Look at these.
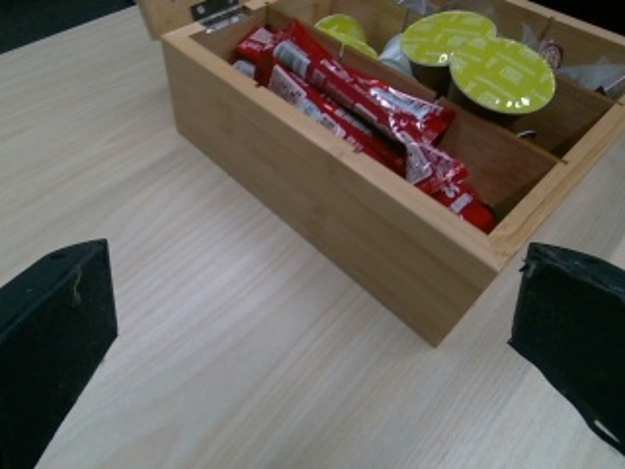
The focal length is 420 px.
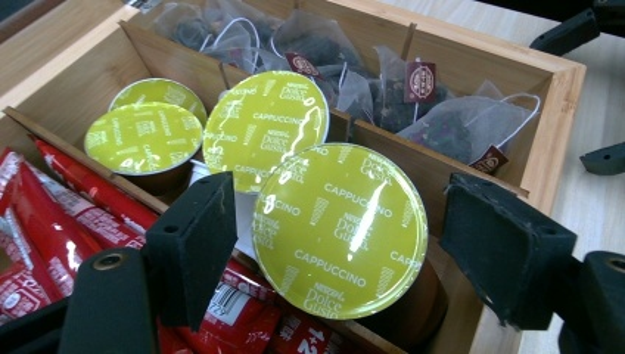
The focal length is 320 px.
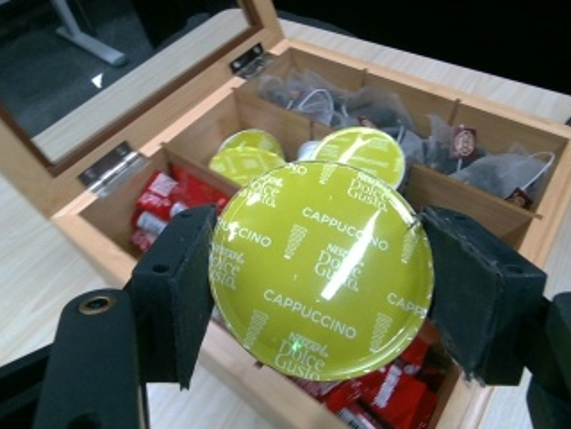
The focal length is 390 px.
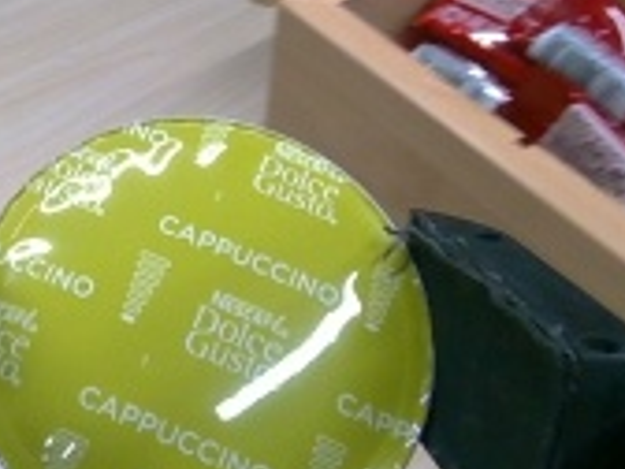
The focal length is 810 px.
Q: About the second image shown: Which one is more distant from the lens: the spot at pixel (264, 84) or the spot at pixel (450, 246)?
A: spot at pixel (264, 84)
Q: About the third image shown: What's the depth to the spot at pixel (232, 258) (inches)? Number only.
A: 3.1
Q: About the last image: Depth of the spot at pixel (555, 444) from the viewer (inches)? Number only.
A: 3.0
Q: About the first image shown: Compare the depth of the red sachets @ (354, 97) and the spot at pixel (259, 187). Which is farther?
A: spot at pixel (259, 187)
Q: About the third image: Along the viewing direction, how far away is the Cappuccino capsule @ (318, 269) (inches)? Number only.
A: 3.0
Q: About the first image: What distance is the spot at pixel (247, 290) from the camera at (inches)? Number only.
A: 9.1
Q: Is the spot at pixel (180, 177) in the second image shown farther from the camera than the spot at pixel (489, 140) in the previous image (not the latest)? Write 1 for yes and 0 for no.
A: 0
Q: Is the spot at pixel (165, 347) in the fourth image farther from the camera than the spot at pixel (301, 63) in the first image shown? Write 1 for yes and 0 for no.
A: 0
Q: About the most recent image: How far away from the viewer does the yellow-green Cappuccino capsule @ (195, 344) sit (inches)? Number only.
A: 3.0
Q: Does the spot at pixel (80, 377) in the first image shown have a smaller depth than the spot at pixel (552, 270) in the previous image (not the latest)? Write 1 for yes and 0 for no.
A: 1
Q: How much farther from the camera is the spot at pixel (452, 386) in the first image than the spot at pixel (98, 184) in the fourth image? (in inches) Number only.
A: 5.2
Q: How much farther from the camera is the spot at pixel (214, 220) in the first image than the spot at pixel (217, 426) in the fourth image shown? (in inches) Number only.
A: 7.2
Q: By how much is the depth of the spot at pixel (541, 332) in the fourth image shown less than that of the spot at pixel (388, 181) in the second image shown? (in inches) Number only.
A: 0.9
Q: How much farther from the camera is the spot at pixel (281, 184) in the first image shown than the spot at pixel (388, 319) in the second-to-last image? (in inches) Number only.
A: 6.6
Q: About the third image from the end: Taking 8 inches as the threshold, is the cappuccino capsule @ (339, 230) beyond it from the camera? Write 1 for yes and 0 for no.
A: 0
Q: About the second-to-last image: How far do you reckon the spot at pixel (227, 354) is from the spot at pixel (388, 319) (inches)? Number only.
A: 4.2
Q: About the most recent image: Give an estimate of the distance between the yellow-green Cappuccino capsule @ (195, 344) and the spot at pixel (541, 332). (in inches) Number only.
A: 1.2
